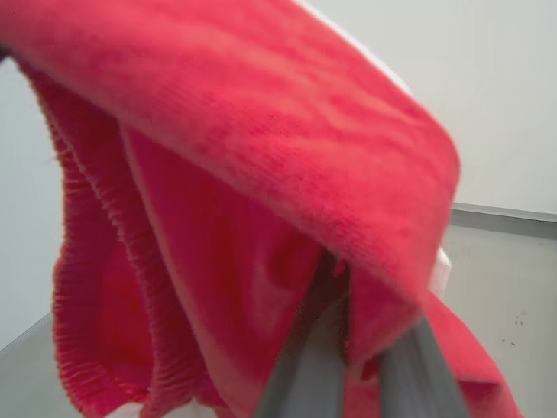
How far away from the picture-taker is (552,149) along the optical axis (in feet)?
2.095

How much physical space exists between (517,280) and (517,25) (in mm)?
475

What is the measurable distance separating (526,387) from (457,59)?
0.573 metres

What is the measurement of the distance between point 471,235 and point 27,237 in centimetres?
87.8

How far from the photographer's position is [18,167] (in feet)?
2.277

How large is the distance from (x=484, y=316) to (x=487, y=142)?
0.343 meters

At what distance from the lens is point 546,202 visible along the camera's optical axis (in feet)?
2.276

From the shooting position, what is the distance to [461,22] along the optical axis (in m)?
0.617

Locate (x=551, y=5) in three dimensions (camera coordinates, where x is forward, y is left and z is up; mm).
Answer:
(531, -444, 336)

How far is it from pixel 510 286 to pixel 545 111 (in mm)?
342

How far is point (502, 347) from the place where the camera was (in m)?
0.572

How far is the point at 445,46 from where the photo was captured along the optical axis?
652 mm

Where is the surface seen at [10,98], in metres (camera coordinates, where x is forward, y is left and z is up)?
(0.666, 0.426, 0.179)

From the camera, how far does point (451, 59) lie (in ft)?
2.157

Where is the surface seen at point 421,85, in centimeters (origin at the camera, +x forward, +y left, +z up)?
(71.4, -28.6, 24.9)

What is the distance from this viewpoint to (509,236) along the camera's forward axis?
781 millimetres

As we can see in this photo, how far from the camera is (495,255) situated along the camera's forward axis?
743mm

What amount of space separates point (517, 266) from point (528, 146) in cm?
24.7
